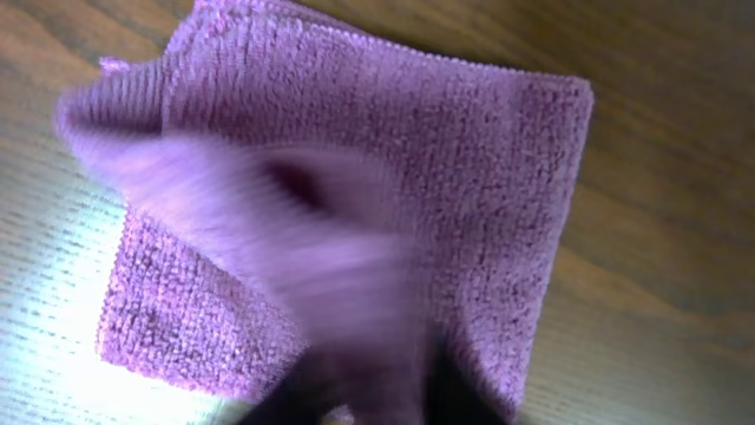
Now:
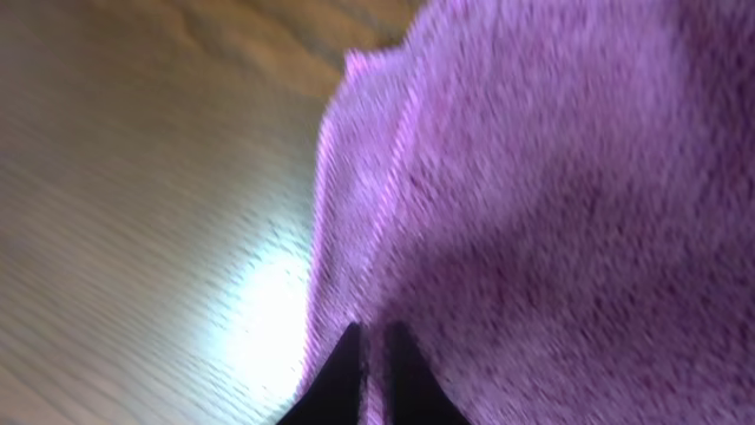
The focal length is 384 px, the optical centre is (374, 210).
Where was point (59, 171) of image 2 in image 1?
out of view
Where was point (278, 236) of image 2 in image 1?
[51, 235]
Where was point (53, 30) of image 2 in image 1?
out of view
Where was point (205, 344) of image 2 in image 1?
out of view
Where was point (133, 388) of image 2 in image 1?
out of view
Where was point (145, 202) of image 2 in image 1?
out of view
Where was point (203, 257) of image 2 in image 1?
out of view
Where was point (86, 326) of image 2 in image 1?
out of view
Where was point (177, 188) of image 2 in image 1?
out of view
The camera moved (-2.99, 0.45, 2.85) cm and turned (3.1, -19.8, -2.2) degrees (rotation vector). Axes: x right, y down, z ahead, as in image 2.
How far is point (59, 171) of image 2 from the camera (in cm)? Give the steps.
Match in image 1: out of view, so can't triangulate
Estimated depth ≈ 16.1 cm
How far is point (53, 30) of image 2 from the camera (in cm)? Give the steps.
Match in image 1: out of view, so can't triangulate
Estimated depth ≈ 15.5 cm
